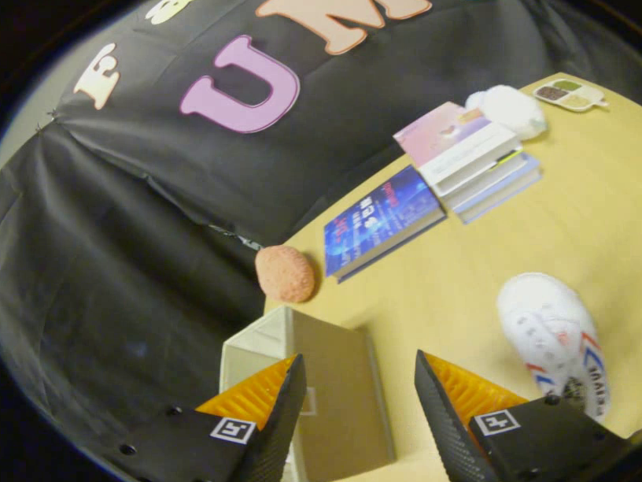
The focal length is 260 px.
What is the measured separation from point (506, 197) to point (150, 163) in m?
0.98

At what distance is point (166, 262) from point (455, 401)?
0.82 m

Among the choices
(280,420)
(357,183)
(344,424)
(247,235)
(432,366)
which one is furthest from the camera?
(247,235)

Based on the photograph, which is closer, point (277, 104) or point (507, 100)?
point (507, 100)

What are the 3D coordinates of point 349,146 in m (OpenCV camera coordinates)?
(0.072, -0.303, 0.677)

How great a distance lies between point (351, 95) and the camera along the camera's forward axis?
55.3 centimetres

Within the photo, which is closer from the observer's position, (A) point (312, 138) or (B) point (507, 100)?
(B) point (507, 100)

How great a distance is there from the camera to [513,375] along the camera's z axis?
18.2 centimetres

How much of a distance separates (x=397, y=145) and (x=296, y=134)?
28.1 centimetres

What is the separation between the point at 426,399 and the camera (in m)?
0.10

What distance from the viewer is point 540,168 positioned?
0.28m

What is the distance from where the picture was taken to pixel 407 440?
0.22 m

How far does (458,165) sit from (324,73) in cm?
44.5

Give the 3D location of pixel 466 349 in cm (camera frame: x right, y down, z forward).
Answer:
(17.0, 14.7, 24.5)

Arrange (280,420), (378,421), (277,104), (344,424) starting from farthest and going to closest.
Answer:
(277,104) > (378,421) > (344,424) > (280,420)

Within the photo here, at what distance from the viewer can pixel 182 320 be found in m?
0.63

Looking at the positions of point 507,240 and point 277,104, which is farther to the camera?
point 277,104

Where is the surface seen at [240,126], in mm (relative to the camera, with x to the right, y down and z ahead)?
(-239, -373, 644)

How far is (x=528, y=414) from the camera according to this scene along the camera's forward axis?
45 millimetres

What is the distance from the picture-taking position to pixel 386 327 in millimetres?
358

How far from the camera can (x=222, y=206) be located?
2.782 ft

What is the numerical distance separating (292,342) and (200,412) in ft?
0.63

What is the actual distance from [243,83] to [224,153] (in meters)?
0.26
